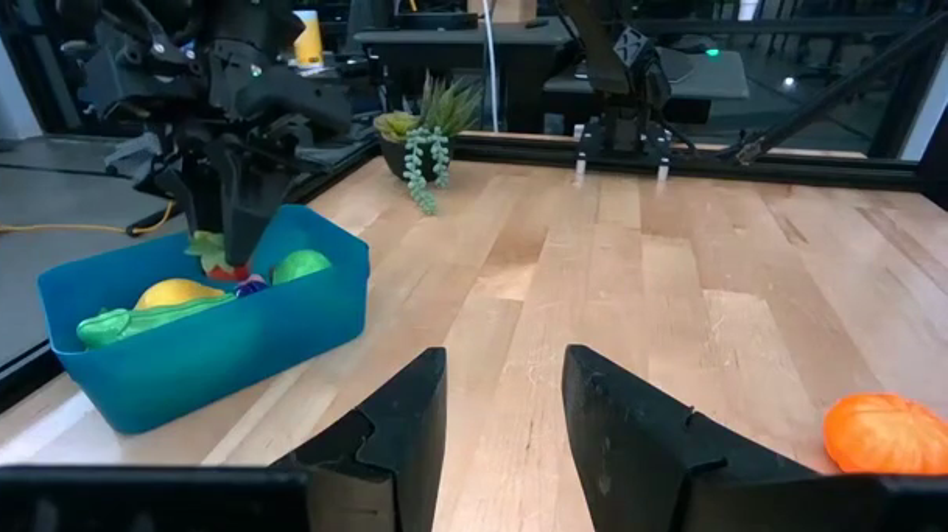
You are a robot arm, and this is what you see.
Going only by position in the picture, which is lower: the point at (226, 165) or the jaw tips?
The jaw tips
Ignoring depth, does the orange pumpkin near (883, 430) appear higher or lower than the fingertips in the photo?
Lower
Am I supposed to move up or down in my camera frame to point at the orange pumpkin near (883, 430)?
Down
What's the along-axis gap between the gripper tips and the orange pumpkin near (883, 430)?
4.1 inches
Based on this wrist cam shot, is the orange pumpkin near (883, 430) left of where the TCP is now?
No
